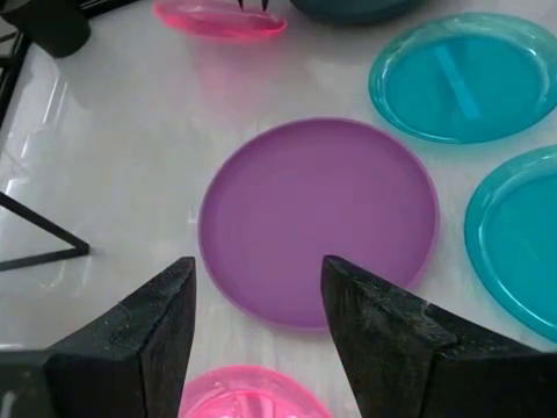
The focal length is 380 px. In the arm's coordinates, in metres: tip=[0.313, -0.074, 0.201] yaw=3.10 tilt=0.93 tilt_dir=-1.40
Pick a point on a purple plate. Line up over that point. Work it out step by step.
Purple plate: pixel (320, 220)
Where the gripper would land: (317, 378)
Offset right in the image ~ 0.020 m
Offset up in the image ~ 0.126 m
Image right, in the arm's axes = (cos(yaw), sin(yaw)) = (cos(3.10), sin(3.10)) = (-0.999, 0.042)
Image up, in the arm's axes = (-sin(yaw), cos(yaw)) = (-0.042, -0.999)
Move = offset right * image right + offset up * image up = 0.020 * (-0.999, 0.042) + 0.126 * (-0.042, -0.999) = (-0.025, -0.125) m
Target = tip + move = (0.313, -0.074) + (-0.025, -0.125) = (0.288, -0.199) m
Length of the move = sqrt((-0.025)**2 + (-0.125)**2) = 0.127 m
Lined up before the move (within 0.02 m)? 0.127 >= 0.02, so no
